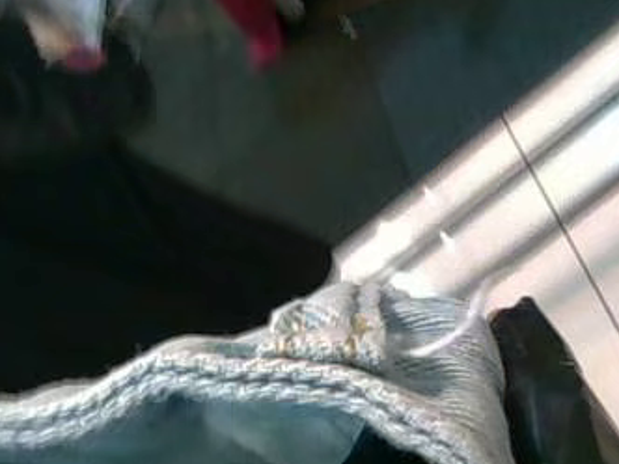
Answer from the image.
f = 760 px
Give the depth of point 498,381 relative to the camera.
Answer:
73 millimeters
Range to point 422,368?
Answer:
72 millimeters
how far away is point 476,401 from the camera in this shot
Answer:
69 millimeters
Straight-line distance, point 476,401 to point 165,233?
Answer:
766 millimeters
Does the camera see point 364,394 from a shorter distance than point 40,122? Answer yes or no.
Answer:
Yes
